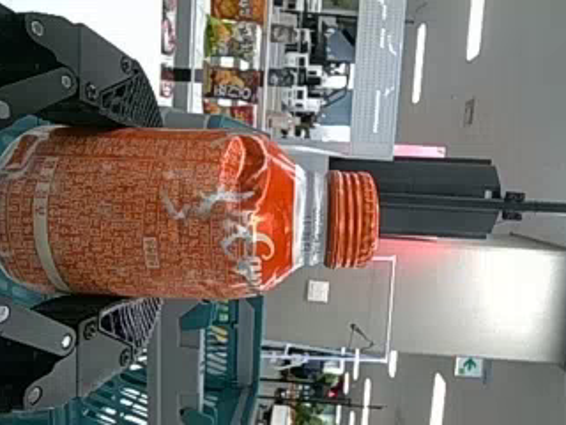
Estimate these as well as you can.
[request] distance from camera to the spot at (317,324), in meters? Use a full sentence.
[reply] Looking through the camera, the spot at (317,324) is about 2.36 meters away.
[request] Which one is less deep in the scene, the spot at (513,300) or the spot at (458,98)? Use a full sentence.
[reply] Looking at the spot at (513,300) and the spot at (458,98), what sits nearer the lens is the spot at (513,300).
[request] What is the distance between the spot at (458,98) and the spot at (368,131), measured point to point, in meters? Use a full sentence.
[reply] The vector from the spot at (458,98) to the spot at (368,131) has a length of 3.12 meters.
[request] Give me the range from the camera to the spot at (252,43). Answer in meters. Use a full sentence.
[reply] From where the picture was taken, the spot at (252,43) is about 1.54 meters away.
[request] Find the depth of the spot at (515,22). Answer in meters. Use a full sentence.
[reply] From where the picture was taken, the spot at (515,22) is about 3.26 meters away.
